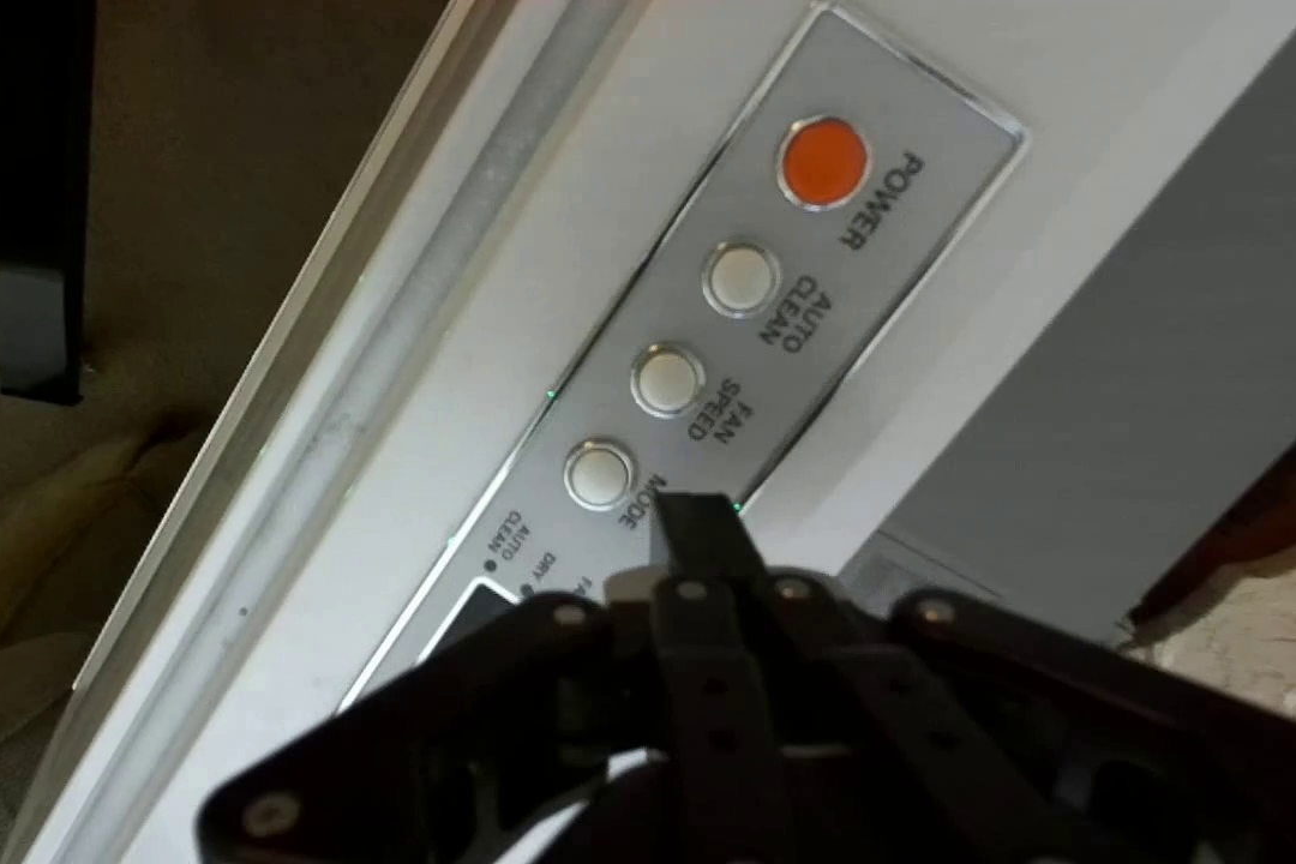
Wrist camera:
Measured side to side, is the orange power button at (822, 162) larger than 3 cm? True or false?
=> False
Compute the depth of the orange power button at (822, 162) in camera coordinates. A rough figure will do.
=> Approx. 17 cm
